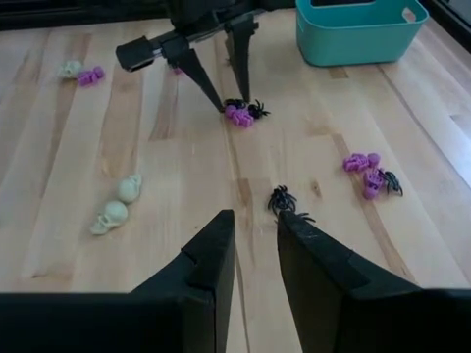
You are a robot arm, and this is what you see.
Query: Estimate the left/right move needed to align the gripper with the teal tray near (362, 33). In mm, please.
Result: 144 millimetres to the right
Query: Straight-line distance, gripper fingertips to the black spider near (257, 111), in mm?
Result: Approx. 271 millimetres
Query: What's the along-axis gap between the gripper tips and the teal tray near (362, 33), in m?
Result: Approx. 0.321 metres
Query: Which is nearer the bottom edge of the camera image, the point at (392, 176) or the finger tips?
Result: The finger tips
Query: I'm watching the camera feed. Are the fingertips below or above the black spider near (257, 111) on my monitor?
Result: Below
